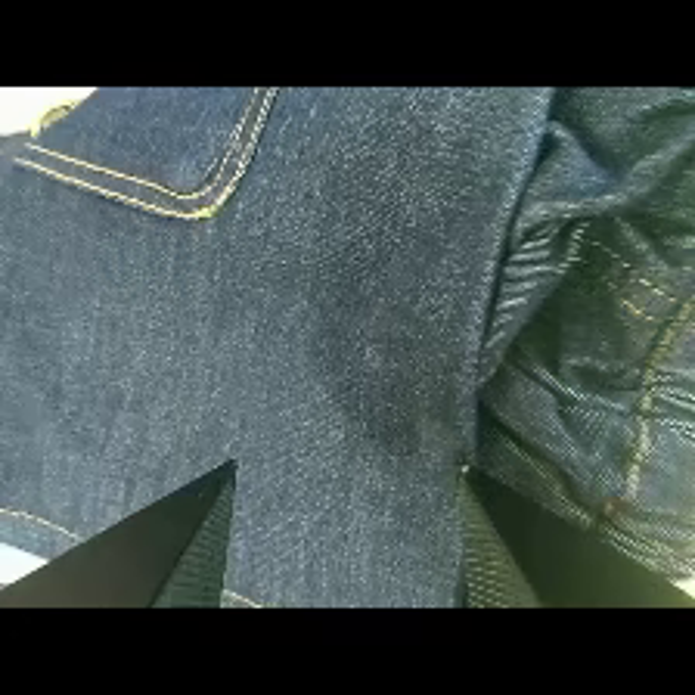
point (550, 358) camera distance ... 0.174 meters
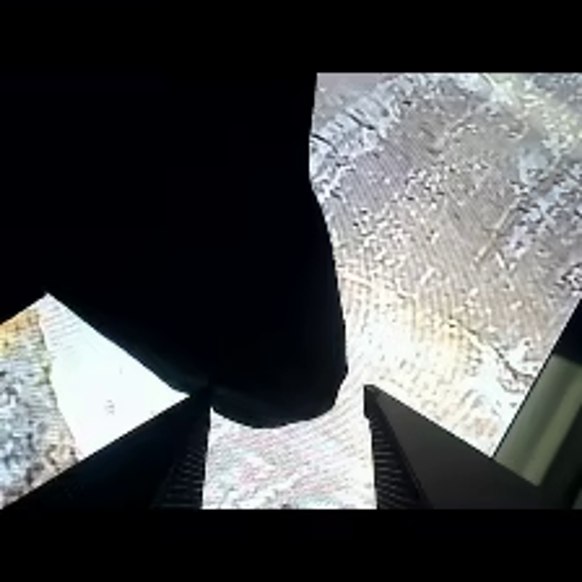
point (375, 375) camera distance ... 0.204 meters
